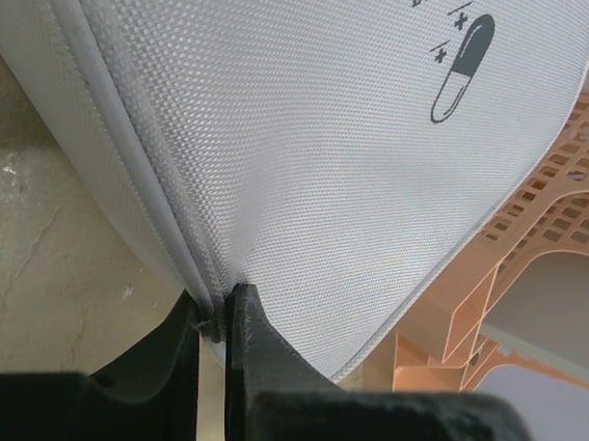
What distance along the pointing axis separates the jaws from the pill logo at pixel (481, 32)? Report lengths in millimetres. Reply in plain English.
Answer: Around 80 mm to go.
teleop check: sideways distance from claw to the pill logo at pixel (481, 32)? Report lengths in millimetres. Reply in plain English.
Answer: 95 mm to the right, approximately.
